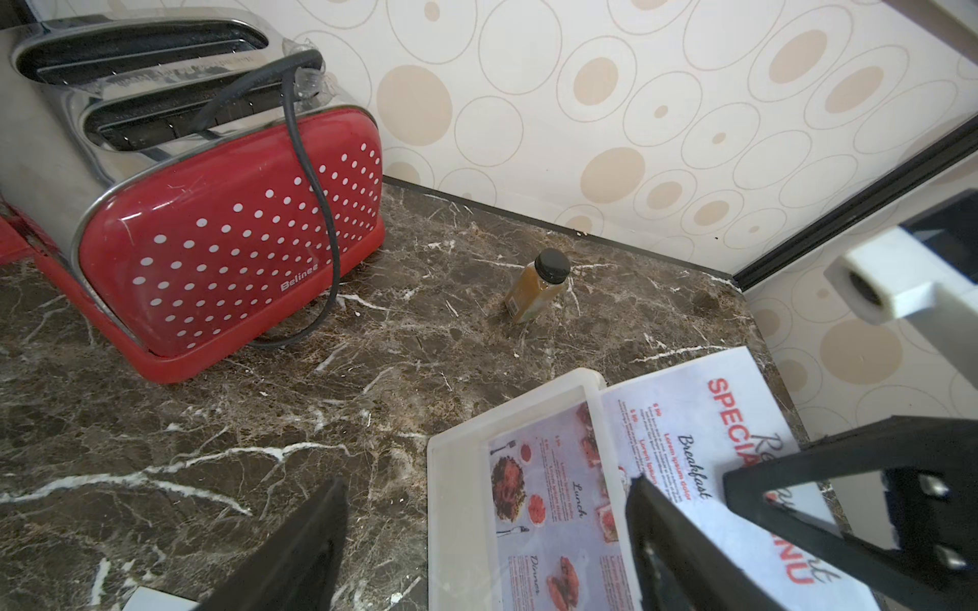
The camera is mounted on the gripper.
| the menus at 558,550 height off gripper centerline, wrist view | 12.8 cm down |
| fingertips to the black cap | 33.7 cm |
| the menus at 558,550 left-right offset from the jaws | 4.4 cm to the right |
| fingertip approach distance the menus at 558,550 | 5.8 cm |
